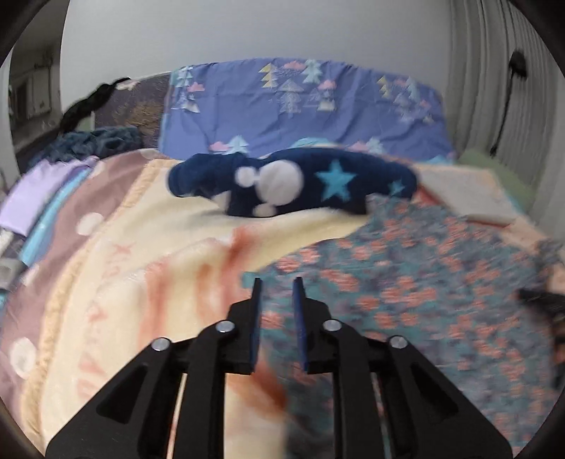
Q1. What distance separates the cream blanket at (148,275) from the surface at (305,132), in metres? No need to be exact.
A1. 0.83 metres.

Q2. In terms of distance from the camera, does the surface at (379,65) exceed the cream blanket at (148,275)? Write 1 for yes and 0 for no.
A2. 1

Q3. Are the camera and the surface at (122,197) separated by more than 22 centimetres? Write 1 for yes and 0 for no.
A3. 1

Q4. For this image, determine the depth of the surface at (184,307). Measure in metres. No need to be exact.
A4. 0.17 metres.

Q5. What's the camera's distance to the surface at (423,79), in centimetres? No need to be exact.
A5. 81 centimetres.

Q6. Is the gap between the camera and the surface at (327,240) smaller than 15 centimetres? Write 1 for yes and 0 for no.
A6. 0

